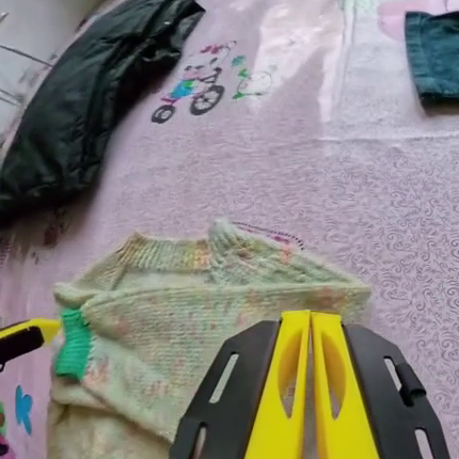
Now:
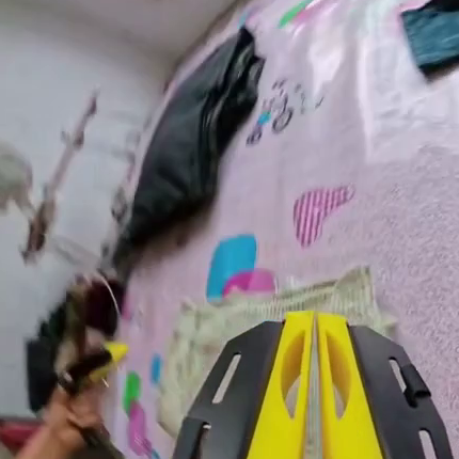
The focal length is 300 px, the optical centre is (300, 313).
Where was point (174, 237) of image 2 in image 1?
[42, 230]
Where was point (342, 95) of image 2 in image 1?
[299, 91]
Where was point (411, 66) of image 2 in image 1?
[408, 86]
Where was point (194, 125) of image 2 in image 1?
[90, 79]
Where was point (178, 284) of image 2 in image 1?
[42, 297]
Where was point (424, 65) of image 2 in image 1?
[429, 92]
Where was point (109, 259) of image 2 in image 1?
out of view
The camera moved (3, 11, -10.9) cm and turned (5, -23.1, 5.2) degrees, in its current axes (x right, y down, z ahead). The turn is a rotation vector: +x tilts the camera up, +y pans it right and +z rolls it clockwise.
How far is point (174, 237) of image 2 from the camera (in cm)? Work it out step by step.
In image 1: (42, 230)
Lens distortion: too large to triangulate
Estimated depth ≈ 71.4 cm
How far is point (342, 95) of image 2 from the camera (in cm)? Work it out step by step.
In image 1: (299, 91)
Lens distortion: too large to triangulate
Estimated depth ≈ 40.0 cm
